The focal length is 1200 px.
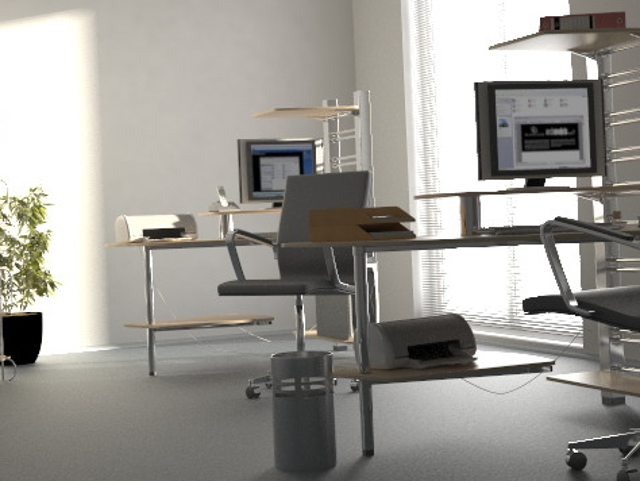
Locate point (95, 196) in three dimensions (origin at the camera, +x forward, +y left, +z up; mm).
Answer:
(8283, 1537, 302)

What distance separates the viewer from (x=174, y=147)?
8.50 m

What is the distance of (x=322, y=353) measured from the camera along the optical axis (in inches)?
160

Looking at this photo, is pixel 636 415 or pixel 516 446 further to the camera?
pixel 636 415

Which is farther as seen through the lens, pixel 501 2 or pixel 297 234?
pixel 501 2

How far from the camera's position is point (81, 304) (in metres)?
8.25

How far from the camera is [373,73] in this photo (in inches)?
345

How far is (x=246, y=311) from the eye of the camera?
8.70 metres

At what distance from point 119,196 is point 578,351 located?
3463 mm

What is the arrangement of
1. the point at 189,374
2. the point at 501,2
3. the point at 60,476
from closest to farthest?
the point at 60,476
the point at 189,374
the point at 501,2

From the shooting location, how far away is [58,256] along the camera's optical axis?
8187 millimetres

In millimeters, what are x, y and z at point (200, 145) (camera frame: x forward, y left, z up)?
(8572, 849, 679)

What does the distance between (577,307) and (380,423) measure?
1.43 m

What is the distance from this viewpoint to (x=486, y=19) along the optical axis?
24.4 ft

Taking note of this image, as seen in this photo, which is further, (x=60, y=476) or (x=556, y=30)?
(x=556, y=30)

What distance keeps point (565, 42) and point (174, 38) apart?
443cm

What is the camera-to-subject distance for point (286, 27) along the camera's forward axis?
29.0 ft

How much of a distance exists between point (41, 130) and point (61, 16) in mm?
787

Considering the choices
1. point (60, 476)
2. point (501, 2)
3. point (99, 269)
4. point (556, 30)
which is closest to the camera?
point (60, 476)

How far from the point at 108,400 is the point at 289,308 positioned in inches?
125

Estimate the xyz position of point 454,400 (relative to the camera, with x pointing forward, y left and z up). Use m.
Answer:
(5.22, -0.59, -0.70)

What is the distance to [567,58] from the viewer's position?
6.81 meters

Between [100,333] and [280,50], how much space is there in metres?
2.42
